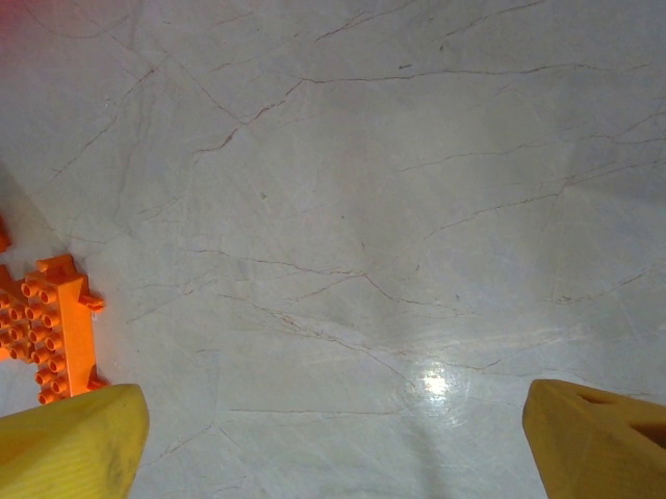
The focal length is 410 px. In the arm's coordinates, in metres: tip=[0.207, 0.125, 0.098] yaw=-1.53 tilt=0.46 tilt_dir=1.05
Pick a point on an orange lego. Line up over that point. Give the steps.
Orange lego: at (60, 301)
Spot straight below the gripper: (415, 290)
Error right in the image ≈ -0.208 m
Error up in the image ≈ -0.026 m
Image right, in the arm's axes = (cos(yaw), sin(yaw)) = (cos(-1.53), sin(-1.53)) = (0.041, -0.999)
Image up, in the arm's axes = (-sin(yaw), cos(yaw)) = (0.999, 0.041)
Move = error right · image right + error up · image up = -0.208 · (0.041, -0.999) + (-0.026) · (0.999, 0.041) = (-0.035, 0.207) m
Target = tip + move = (0.207, 0.125) + (-0.035, 0.207) = (0.172, 0.332) m
Length of the move = √((-0.035)² + 0.207²) = 0.210 m
Lined up before moving (within 0.02 m)? 0.210 ≥ 0.02, so no
